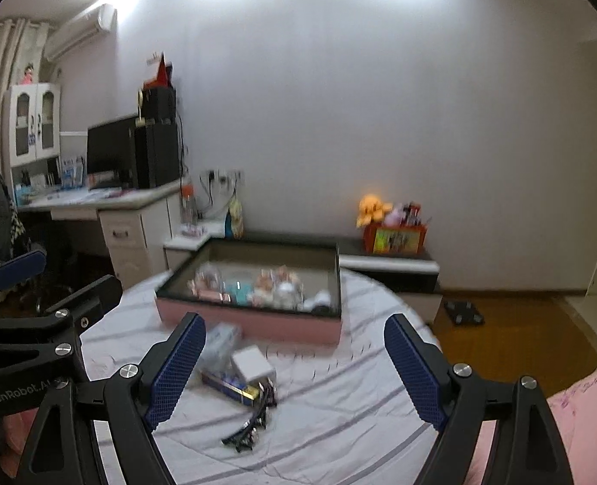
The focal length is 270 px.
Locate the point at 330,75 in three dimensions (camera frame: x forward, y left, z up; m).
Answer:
(1.253, -0.179, 0.924)

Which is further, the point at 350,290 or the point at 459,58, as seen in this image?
the point at 459,58

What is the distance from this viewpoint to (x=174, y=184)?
54.31 inches

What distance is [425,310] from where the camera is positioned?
1.28 m

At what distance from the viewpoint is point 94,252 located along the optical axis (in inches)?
74.21

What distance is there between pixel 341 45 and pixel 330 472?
166.9 centimetres

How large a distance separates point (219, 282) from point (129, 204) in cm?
94.3

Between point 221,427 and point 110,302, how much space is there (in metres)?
0.19

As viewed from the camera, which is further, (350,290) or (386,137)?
(386,137)

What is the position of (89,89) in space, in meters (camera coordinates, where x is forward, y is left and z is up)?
(1.340, 1.639, 1.230)

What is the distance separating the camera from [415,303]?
1262 mm

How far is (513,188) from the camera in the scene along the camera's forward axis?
1.33 m

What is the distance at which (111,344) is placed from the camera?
0.30 meters

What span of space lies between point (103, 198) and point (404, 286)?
5.421ft

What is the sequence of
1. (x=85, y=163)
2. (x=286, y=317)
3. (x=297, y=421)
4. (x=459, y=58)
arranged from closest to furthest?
(x=297, y=421)
(x=286, y=317)
(x=459, y=58)
(x=85, y=163)

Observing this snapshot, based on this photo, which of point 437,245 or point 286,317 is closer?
point 286,317

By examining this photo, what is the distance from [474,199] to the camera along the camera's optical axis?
140.0 cm

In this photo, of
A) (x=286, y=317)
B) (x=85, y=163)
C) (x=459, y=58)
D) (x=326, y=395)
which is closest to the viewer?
(x=326, y=395)

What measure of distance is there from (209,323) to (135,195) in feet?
3.68

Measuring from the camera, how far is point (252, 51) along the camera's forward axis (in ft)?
4.04

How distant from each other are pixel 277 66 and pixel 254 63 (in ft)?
0.45

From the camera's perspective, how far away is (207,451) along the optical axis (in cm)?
18.9

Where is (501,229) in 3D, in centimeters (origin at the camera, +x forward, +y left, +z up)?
(144.1, -140.0, 9.8)
